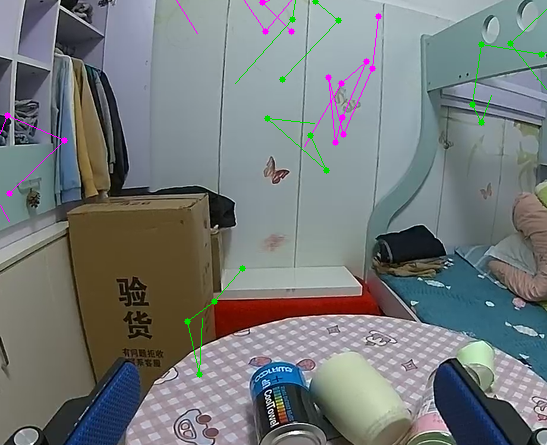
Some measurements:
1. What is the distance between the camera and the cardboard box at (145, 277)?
112.5 cm
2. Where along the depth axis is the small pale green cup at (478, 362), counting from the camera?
39.8 cm
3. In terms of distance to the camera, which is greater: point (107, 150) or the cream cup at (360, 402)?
Point (107, 150)
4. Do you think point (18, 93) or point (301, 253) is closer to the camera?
Point (18, 93)
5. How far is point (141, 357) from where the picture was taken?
118.3 cm
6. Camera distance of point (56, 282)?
101.4 cm
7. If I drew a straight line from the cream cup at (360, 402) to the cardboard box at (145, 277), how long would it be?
94.1 cm
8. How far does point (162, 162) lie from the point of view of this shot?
177.5 cm
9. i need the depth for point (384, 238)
173.5 cm
